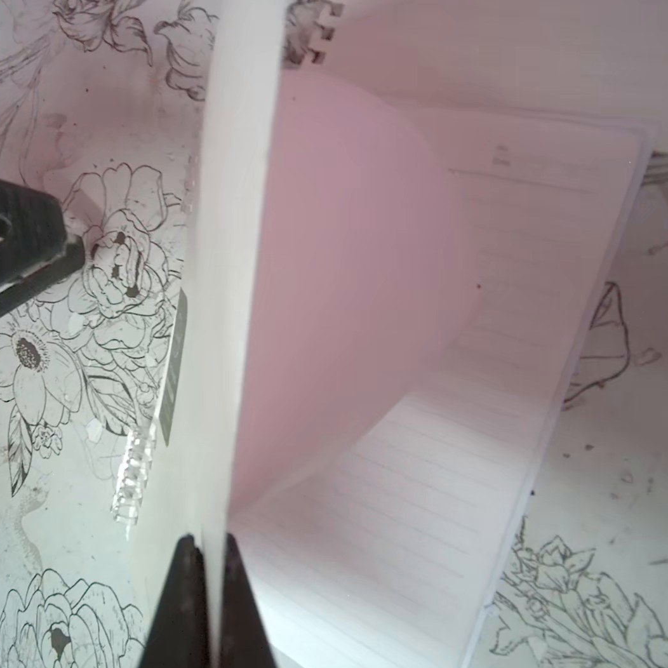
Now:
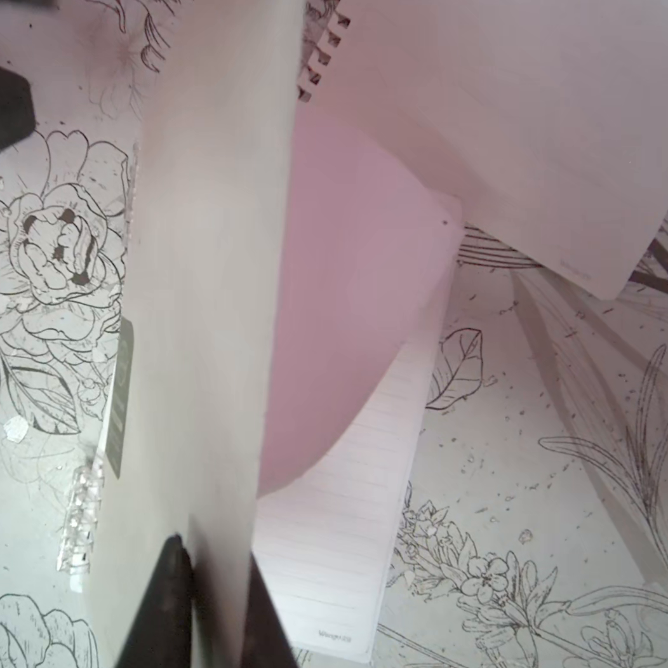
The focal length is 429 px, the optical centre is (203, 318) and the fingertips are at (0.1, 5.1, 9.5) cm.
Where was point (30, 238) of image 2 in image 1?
[95, 263]
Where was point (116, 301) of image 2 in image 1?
[161, 308]
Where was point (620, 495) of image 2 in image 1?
out of view
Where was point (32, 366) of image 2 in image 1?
[102, 374]
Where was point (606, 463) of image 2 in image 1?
out of view
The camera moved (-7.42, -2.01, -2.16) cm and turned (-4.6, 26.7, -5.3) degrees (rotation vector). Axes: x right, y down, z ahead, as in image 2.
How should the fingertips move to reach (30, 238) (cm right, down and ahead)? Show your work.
Same point in image 1: (95, 263)
Lens distortion: small
With the camera's turn undone = (95, 263) rotated by (4.6, -26.7, 5.3) degrees = (-162, 182)
Parallax in x = -162 - 30 = -192 px
Pixels from centre = -162 - 203 = -365 px
Depth = (focal length * move right - pixels from centre * move ahead) / parallax = (429 * (-7.42) - (-365) * (-2.16)) / (-192) = (-3183.18 - 788.4) / (-192) = -3971.58 / (-192) = 20.7 cm
Right of the camera ~ -8.4 cm
Down from the camera ~ -3.6 cm
From the fingertips = (right, down, depth) - fingertips = (-8.4, -3.6, 20.7) - (0.1, 5.1, 9.5) = (-8.5, -8.7, 11.2) cm
Would the fingertips close on that exact spot? no
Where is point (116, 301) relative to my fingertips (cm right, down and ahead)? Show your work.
Same point in image 1: (161, 308)
Lens distortion: small
With the camera's turn undone = (161, 308) rotated by (4.6, -26.7, 5.3) degrees = (-66, 253)
Parallax in x = -66 - 116 = -182 px
Pixels from centre = -66 - 203 = -269 px
Depth = (focal length * move right - pixels from centre * move ahead) / parallax = (429 * (-7.42) - (-269) * (-2.16)) / (-182) = (-3183.18 - 581.04) / (-182) = -3764.22 / (-182) = 20.7 cm
Right of the camera = (x - centre x) * depth / focal length = (116 - 203) * 20.7 / 429 = -4.2 cm
Down from the camera = (y - centre y) * depth / focal length = (301 - 318) * 20.7 / 429 = -0.8 cm
From the fingertips = (right, down, depth) - fingertips = (-4.2, -0.8, 20.7) - (0.1, 5.1, 9.5) = (-4.3, -5.9, 11.2) cm
Would the fingertips close on that exact spot? no
